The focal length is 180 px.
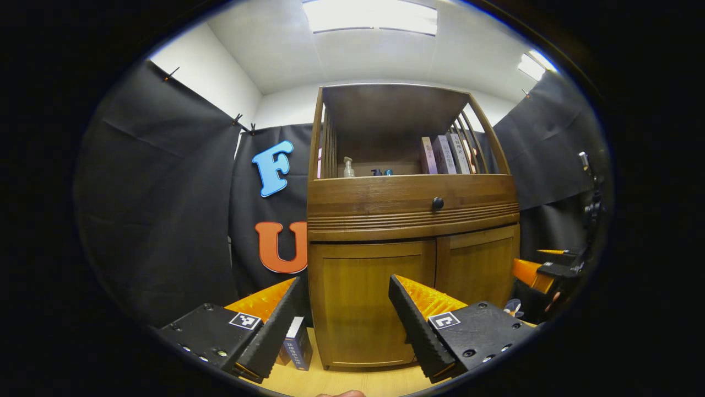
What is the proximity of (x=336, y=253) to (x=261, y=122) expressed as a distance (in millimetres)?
1735

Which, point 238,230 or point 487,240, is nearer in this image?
point 487,240

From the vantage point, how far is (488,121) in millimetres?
406

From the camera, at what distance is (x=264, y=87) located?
1.479 m

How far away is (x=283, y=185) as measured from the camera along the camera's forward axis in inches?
32.73

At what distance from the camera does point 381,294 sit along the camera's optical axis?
1.002 ft

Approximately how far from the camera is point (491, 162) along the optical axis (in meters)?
0.874

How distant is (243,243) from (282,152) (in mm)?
580

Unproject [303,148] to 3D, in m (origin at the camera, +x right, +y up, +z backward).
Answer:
(-0.259, 0.322, -0.899)

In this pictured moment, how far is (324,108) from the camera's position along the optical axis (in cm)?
55.9

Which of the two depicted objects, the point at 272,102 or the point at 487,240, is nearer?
the point at 487,240

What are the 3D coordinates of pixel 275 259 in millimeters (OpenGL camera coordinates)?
(-354, -319, -730)

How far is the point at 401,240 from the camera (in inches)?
12.75

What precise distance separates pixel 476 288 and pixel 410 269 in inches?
7.73

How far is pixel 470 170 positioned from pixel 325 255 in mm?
614

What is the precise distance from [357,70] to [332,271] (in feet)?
6.861

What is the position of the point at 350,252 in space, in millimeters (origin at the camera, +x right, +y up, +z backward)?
(-2, -113, -323)

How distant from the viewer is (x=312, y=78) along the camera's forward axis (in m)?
1.491

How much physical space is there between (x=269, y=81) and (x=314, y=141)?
1.893 m

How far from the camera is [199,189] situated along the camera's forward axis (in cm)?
55.9

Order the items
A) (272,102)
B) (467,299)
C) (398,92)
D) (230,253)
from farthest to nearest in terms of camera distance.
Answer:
(272,102), (230,253), (398,92), (467,299)

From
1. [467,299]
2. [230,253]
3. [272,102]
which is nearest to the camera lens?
[467,299]

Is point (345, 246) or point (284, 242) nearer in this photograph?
point (345, 246)
